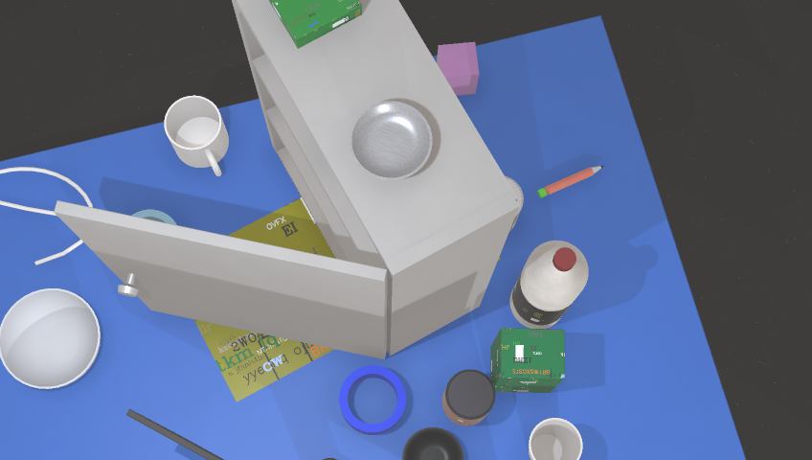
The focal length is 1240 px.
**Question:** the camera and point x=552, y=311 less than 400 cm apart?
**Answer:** yep

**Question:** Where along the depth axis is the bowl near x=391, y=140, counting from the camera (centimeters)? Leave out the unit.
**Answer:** 139

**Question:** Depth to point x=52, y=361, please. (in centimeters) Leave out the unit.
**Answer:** 193

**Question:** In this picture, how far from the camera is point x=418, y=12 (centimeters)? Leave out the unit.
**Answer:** 280

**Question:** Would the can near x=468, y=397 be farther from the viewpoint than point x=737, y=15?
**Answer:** nope

